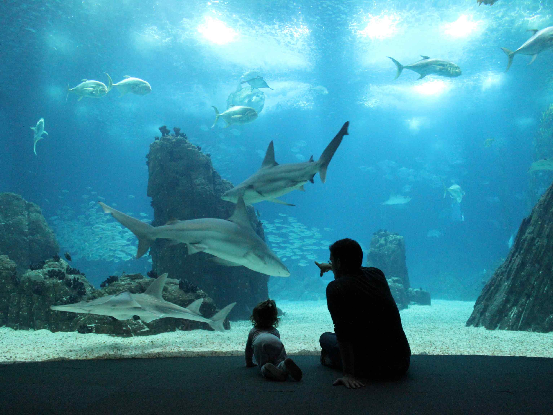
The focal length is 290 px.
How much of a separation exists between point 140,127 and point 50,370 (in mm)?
42139

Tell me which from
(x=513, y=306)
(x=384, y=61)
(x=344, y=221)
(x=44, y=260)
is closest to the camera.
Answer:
(x=513, y=306)

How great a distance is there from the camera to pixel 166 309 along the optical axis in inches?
163

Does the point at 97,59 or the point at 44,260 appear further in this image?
the point at 97,59

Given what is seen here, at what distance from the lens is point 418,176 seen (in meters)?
61.4

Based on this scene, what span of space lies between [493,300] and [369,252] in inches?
423

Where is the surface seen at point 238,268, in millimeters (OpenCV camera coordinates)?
(-1272, 2038, 9673)

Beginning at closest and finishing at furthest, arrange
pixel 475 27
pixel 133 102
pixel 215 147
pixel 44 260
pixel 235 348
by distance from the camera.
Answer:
pixel 235 348
pixel 44 260
pixel 475 27
pixel 133 102
pixel 215 147

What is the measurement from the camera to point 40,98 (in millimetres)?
29505

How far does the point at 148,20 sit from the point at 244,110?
1243cm

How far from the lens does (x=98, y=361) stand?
11.5 feet

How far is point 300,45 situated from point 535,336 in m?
20.7

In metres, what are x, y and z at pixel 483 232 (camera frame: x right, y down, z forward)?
(41.95, 5.09, 56.19)

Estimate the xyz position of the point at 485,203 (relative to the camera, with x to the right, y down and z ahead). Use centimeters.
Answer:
(4487, -75, 5941)

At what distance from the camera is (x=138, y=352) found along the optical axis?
12.9 feet

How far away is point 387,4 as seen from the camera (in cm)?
1552

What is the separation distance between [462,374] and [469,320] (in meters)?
5.87

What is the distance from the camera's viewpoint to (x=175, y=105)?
103 ft

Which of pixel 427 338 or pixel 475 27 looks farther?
pixel 475 27

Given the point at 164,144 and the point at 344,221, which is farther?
the point at 344,221

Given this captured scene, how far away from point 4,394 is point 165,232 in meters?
2.10

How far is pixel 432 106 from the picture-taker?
1301 inches

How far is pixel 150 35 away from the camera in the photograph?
19169mm
